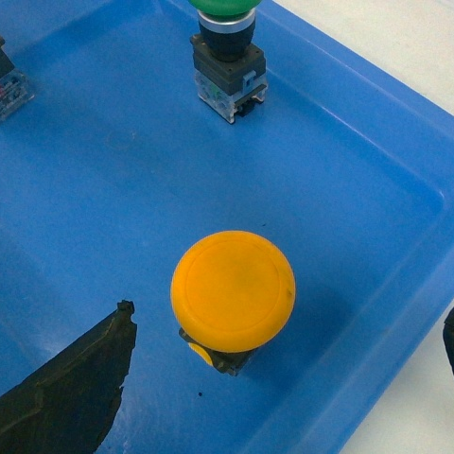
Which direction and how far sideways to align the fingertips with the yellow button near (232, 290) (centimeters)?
1.6cm to the left
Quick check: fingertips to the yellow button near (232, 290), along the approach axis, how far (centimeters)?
1.3cm
